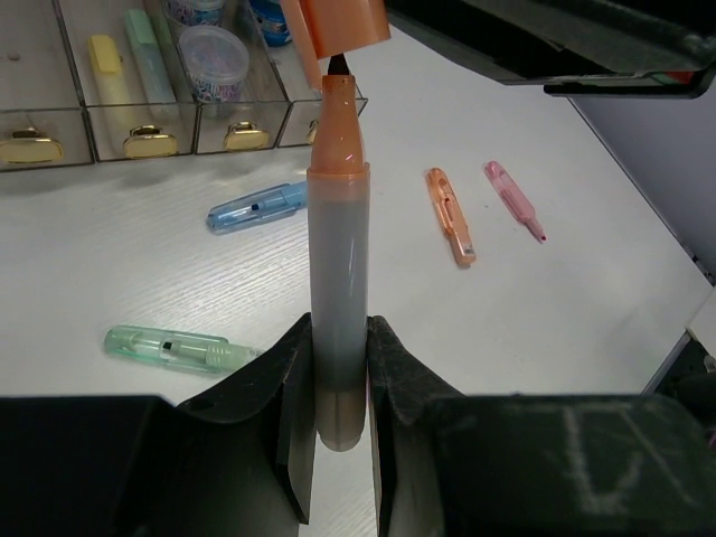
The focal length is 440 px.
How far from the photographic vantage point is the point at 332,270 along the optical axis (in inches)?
4.09

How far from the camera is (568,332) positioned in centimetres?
49.4

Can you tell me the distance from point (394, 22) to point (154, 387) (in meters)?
0.293

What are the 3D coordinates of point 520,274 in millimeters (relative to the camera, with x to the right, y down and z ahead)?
(182, 0, 499)

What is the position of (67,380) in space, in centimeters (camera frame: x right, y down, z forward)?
(-19.8, 7.1, 29.2)

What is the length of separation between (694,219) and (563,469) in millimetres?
838

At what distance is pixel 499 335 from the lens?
1.486ft

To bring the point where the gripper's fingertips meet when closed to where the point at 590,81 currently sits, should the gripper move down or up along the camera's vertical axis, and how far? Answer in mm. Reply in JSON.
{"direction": "up", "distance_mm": 63}

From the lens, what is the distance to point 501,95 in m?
0.623

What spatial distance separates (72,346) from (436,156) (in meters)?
0.412

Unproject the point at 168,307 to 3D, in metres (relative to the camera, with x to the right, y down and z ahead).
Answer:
(-0.149, 0.025, 0.336)

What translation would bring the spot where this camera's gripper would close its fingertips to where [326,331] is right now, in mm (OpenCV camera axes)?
(-3, -2, -38)

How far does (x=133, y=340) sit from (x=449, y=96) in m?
0.475

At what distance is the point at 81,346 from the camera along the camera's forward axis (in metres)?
0.303

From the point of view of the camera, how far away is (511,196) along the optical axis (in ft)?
1.747

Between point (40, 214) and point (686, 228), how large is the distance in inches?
33.56

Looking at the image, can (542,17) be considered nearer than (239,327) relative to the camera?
Yes

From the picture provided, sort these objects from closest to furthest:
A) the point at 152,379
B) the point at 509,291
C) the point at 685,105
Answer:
the point at 152,379, the point at 509,291, the point at 685,105

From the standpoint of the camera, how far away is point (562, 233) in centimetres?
55.8

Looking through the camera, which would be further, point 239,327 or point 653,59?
point 239,327

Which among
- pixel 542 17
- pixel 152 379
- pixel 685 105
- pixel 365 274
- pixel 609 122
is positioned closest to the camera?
pixel 542 17

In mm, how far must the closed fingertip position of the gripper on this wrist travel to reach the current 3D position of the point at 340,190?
64

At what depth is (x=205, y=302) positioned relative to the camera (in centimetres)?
34.9

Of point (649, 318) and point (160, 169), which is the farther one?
point (649, 318)

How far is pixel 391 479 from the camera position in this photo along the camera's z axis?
0.031 m

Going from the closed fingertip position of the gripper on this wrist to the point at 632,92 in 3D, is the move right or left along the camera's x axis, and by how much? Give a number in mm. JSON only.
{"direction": "right", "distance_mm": 70}

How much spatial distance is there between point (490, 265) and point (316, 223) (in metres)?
0.415
